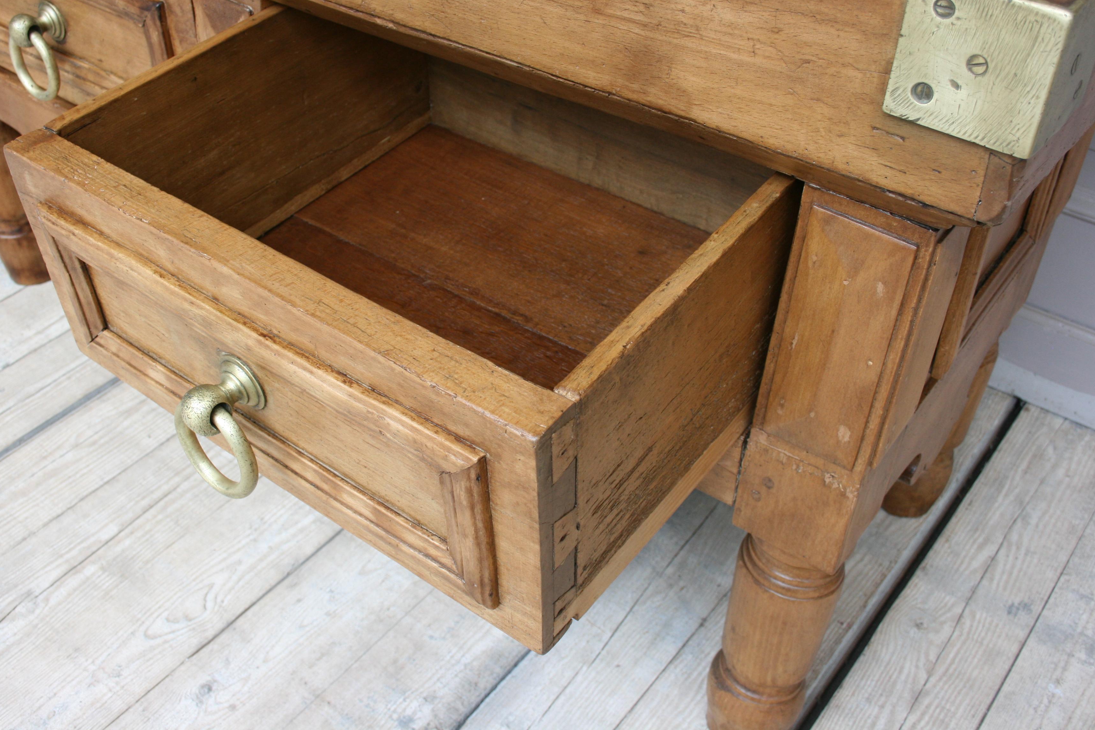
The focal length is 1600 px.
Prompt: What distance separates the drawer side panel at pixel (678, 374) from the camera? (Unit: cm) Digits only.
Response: 102.7

